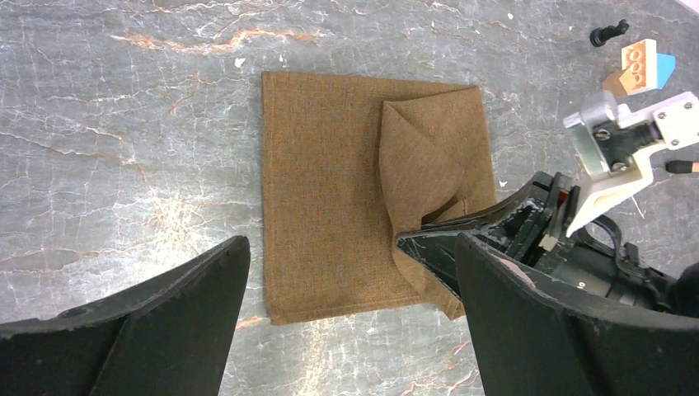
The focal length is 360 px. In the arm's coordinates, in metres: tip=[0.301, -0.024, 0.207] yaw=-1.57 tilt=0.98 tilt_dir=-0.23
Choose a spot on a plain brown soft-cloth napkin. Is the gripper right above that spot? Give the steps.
Plain brown soft-cloth napkin: at (377, 164)
Where the gripper would land: (286, 230)
Error right in the picture ≈ 0.090 m
Error up in the picture ≈ 0.066 m
Picture right, in the arm's axes = (cos(yaw), sin(yaw)) = (cos(-1.57), sin(-1.57)) = (0.001, -1.000)
Picture up, in the arm's axes = (-sin(yaw), cos(yaw)) = (1.000, 0.001)
Move = error right × picture right + error up × picture up = 0.090 × (0.001, -1.000) + 0.066 × (1.000, 0.001) = (0.066, -0.090) m
Goal = tip + move = (0.301, -0.024) + (0.066, -0.090) = (0.367, -0.114) m
Length of the move = √(0.066² + (-0.090)²) = 0.112 m
Lined up (within 0.02 m)? 0.112 ≥ 0.02, so no
